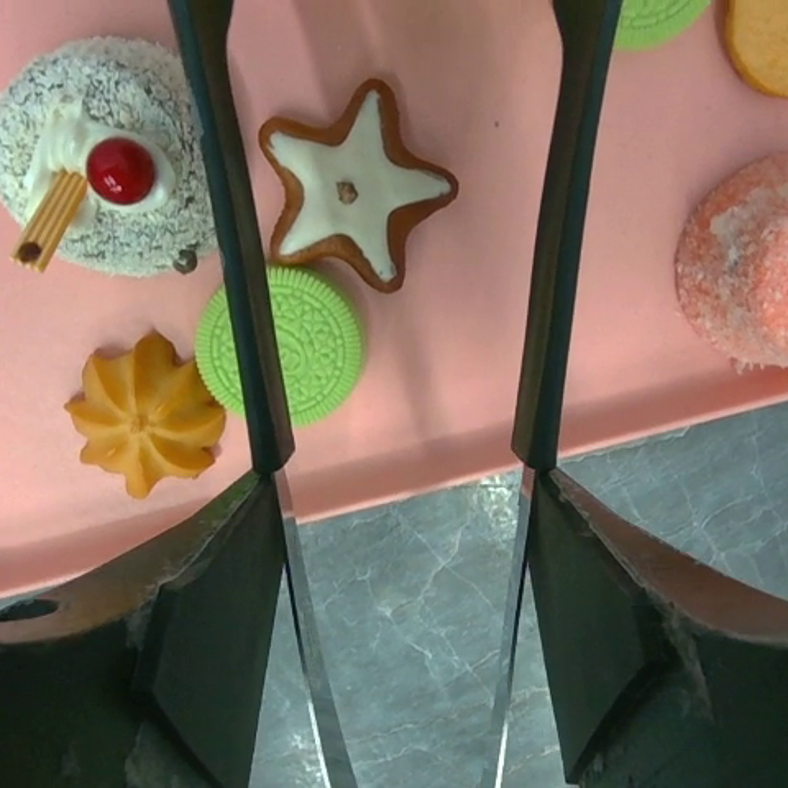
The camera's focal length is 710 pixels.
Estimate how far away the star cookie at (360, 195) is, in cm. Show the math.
True size ≈ 4.5 cm
Edge pixels: (349, 101), (372, 287)
Apparent size = √((372 − 349)² + (287 − 101)²) = 187 px
Distance = focal length × true size / apparent size = 710 × 4.5 / 187 = 17.1 cm
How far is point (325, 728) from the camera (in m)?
0.242
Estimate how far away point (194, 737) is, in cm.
8.5
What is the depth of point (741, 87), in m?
0.180
